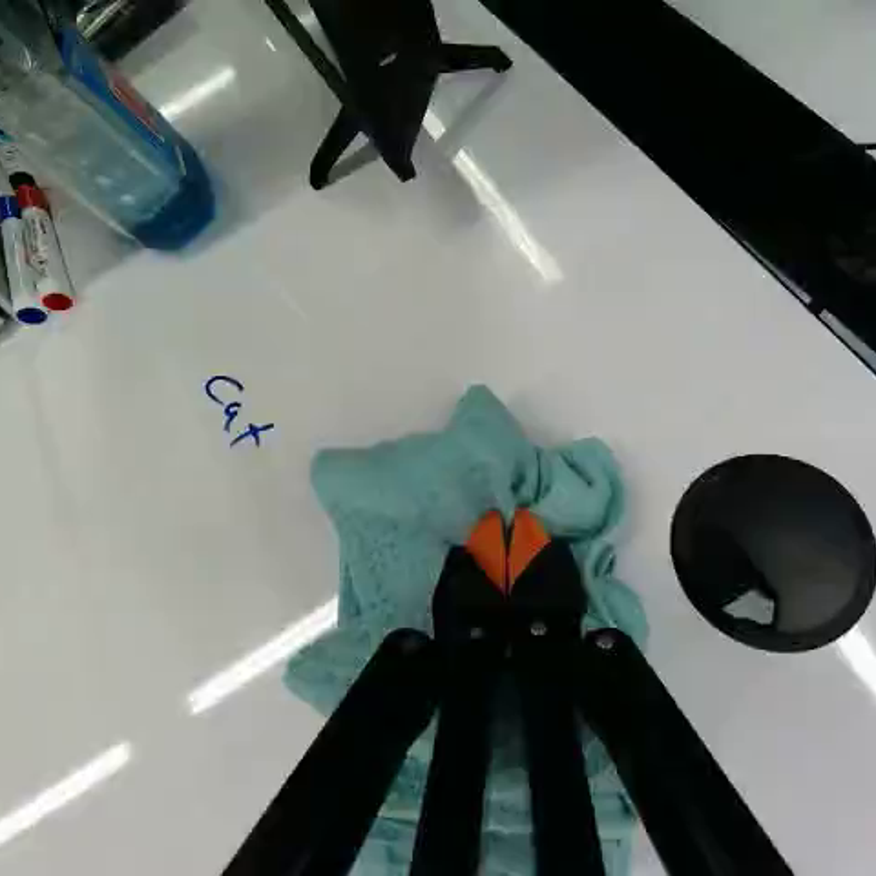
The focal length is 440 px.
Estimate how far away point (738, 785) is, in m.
0.18
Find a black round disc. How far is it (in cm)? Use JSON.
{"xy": [774, 552], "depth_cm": 19.8}
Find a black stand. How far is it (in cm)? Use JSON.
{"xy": [393, 72], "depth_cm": 19.4}
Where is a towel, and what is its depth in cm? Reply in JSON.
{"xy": [396, 510], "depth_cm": 18.9}
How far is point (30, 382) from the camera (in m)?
0.28
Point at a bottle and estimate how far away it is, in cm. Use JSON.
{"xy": [128, 165], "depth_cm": 23.9}
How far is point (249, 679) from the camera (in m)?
0.22
